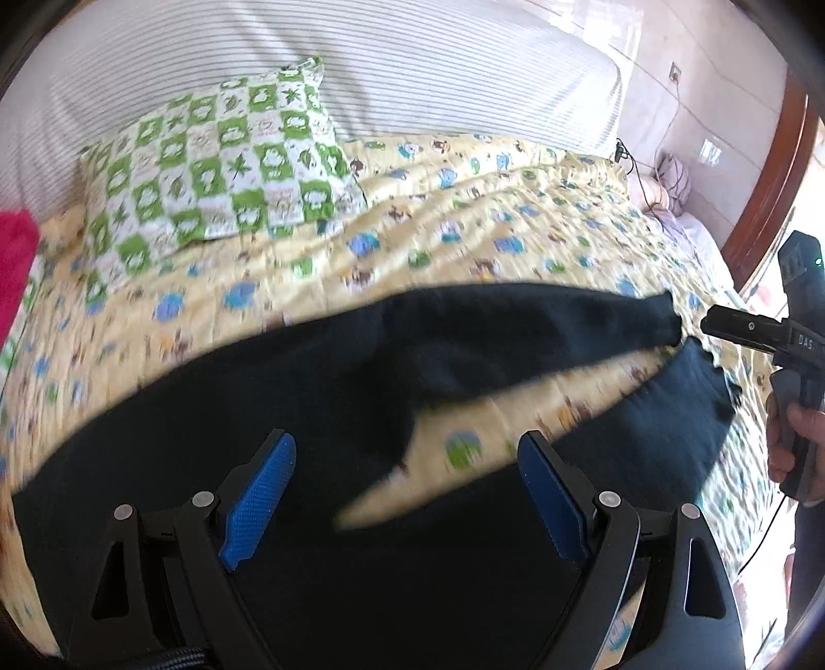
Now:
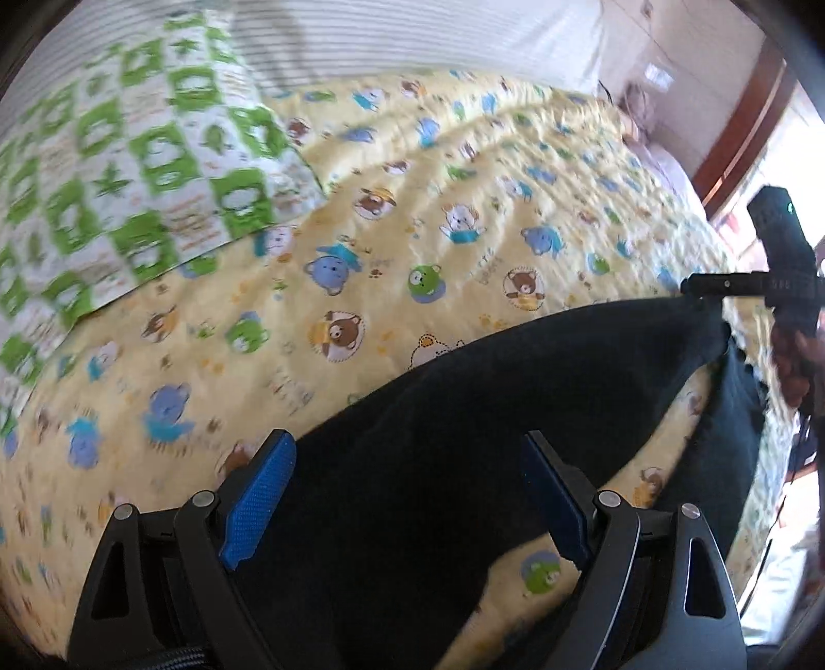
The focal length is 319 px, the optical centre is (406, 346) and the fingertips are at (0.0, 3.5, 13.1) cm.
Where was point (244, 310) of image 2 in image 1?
[304, 256]
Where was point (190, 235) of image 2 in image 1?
[279, 211]
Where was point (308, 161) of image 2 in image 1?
[360, 185]
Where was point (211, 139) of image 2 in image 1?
[303, 158]
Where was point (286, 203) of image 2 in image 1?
[342, 207]
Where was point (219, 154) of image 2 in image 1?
[307, 168]
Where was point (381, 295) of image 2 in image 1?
[389, 262]
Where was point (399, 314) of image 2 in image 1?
[396, 272]
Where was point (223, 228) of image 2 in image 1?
[301, 212]
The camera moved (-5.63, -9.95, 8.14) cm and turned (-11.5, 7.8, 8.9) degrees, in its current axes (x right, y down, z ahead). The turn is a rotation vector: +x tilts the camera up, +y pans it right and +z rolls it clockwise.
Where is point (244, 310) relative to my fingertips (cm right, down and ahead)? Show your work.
Match in image 1: (304, 256)
Lens distortion: large, but it mostly cancels out here
Without the rotation = (304, 256) rotated by (11.5, -7.8, -8.9) degrees = (223, 197)
Shift in y = 197 - 310 = -113 px
Pixels from centre = 197 - 346 = -149 px
Depth = (focal length * move down - pixels from centre * move ahead) / shift = (319 * (-9.95) - (-149) * 8.14) / (-113) = (-3174.05 - (-1212.86)) / (-113) = -1961.19 / (-113) = 17.4 cm
Right of the camera ≈ -9.8 cm
Down from the camera ≈ -2.2 cm
From the fingertips = (right, down, depth) - fingertips = (-9.8, -2.2, 17.4) - (0.0, 3.5, 13.1) = (-9.8, -5.7, 4.3) cm
If I closed now, would that point be between the fingertips? no
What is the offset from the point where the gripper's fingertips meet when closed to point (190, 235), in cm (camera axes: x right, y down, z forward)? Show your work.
Match in image 1: (279, 211)
Lens distortion: large, but it mostly cancels out here
Without the rotation = (279, 211) rotated by (11.5, -7.8, -8.9) degrees = (177, 143)
Shift in y = 143 - 235 = -92 px
Pixels from centre = 143 - 346 = -203 px
Depth = (focal length * move down - pixels from centre * move ahead) / shift = (319 * (-9.95) - (-203) * 8.14) / (-92) = (-3174.05 - (-1652.42)) / (-92) = -1521.63 / (-92) = 16.5 cm
Right of the camera ≈ -14.2 cm
Down from the camera ≈ -7.3 cm
From the fingertips = (right, down, depth) - fingertips = (-14.2, -7.3, 16.5) - (0.0, 3.5, 13.1) = (-14.2, -10.8, 3.4) cm
If I closed now, would that point be between the fingertips? no
